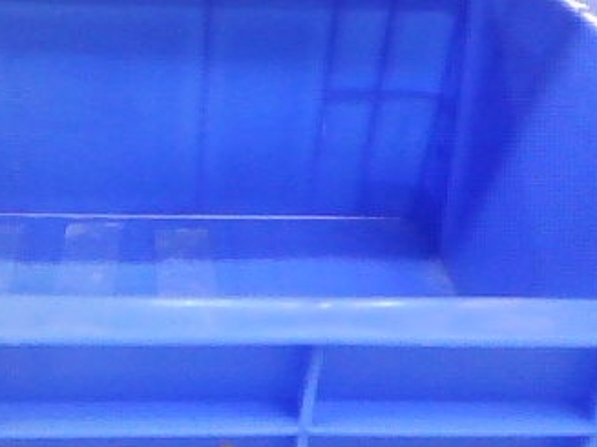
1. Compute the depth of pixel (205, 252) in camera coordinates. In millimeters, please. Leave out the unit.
464
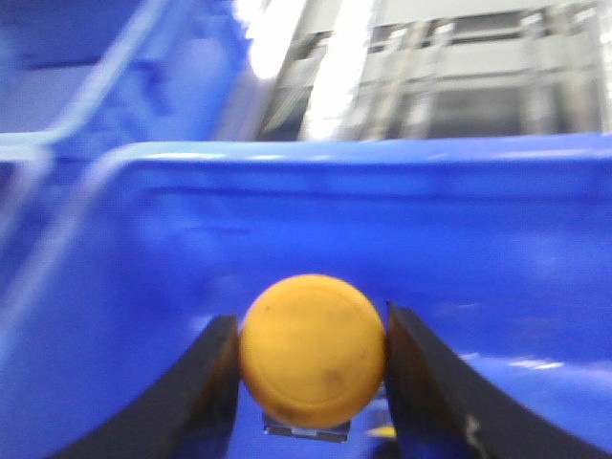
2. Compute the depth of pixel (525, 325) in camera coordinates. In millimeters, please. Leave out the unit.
317
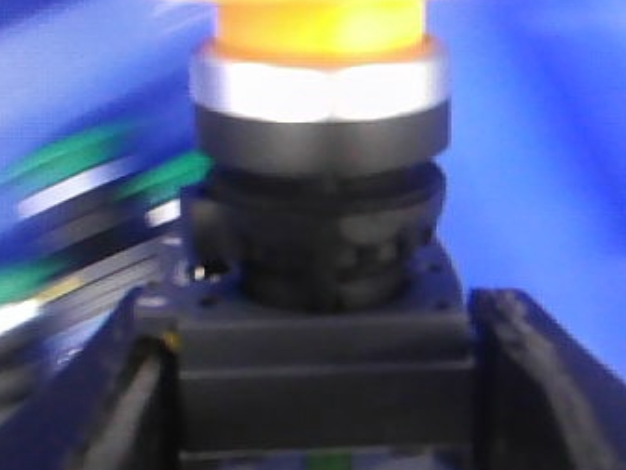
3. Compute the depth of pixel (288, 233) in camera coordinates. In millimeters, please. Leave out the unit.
99
